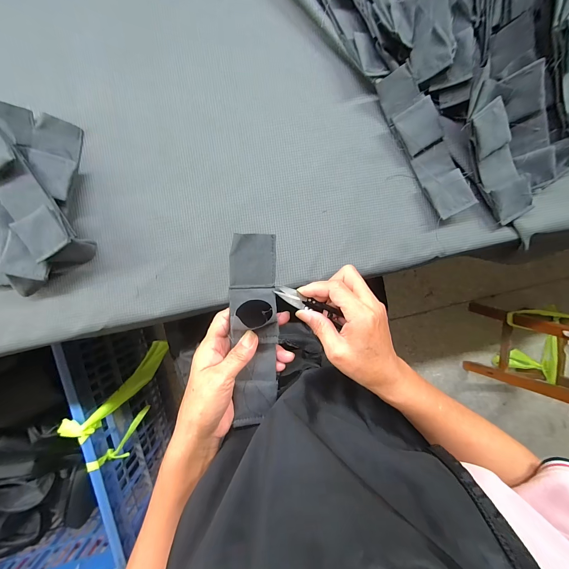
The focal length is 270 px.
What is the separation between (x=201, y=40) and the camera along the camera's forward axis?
364mm

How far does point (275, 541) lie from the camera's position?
0.414ft

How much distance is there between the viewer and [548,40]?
0.304 meters

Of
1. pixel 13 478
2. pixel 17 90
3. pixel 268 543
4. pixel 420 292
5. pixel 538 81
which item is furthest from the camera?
pixel 420 292

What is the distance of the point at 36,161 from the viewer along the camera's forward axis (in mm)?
311

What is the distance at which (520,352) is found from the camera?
113.0 centimetres

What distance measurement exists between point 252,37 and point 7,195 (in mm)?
366

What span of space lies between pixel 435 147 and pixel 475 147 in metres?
0.045

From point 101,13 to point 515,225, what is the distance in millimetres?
639

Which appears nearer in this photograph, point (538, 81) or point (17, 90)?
point (538, 81)

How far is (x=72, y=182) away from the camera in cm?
33.4

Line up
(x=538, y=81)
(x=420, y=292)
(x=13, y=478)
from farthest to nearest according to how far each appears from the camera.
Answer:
(x=420, y=292), (x=13, y=478), (x=538, y=81)

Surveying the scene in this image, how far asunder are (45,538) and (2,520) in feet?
0.557

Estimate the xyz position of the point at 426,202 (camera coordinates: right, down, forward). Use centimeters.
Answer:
(19.5, -11.3, 36.7)

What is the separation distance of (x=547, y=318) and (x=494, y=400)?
0.406 meters

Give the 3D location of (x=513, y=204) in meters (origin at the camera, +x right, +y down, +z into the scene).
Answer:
(0.304, -0.106, 0.356)

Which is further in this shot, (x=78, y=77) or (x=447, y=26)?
(x=78, y=77)

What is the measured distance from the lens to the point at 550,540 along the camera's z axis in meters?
0.165

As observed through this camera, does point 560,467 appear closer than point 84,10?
Yes

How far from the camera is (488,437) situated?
0.262 m

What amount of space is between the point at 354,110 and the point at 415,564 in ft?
1.436

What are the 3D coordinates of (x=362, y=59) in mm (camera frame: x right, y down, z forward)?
(99, -284, 338)

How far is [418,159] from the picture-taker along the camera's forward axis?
0.360 metres
